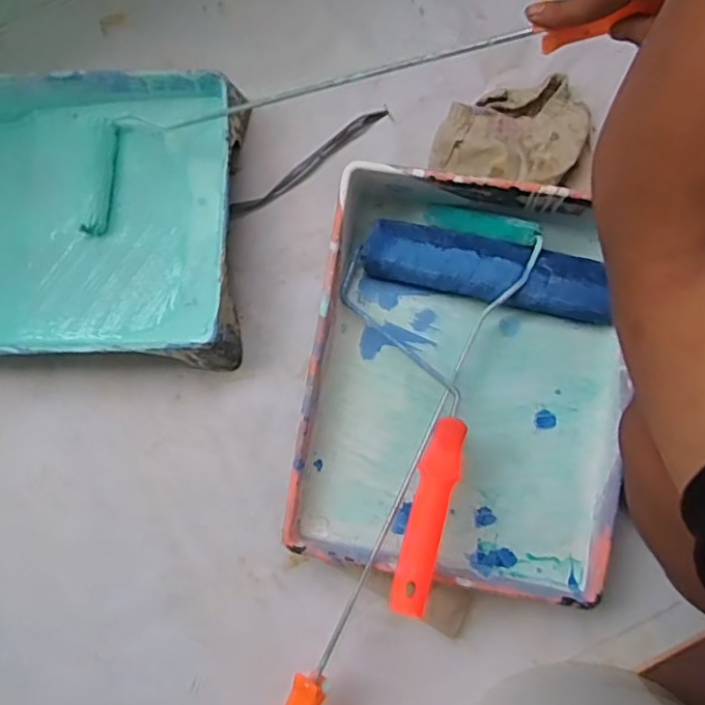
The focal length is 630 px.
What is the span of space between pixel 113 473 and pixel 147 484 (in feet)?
0.12

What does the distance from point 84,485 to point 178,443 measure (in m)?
0.10

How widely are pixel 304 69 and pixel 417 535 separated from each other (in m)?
0.48

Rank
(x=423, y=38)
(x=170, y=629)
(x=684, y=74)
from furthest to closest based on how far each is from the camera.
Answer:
1. (x=423, y=38)
2. (x=170, y=629)
3. (x=684, y=74)

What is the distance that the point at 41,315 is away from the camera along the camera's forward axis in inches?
24.24

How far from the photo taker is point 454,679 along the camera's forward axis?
0.56 m

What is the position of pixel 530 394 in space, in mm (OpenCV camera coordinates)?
(161, 38, 573)

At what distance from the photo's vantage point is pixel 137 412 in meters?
0.62

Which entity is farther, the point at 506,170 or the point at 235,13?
the point at 235,13

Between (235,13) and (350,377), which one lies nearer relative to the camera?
(350,377)

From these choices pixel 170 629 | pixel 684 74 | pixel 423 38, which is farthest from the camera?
pixel 423 38

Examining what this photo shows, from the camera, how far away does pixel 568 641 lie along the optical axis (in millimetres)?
556

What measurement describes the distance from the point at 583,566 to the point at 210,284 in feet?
1.37

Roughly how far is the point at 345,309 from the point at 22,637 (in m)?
0.43

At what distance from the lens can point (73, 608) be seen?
0.59 meters

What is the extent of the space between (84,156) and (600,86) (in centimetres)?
50.8

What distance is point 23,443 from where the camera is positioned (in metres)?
0.63

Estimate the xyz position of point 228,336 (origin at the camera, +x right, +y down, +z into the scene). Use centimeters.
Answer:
(-11.5, -1.5, 59.0)

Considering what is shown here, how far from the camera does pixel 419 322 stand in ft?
1.94

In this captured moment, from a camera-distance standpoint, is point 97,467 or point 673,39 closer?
point 673,39

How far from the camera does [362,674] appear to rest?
559mm

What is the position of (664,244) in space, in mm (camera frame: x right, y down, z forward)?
(101, -35, 205)

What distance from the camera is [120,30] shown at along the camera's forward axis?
26.98 inches
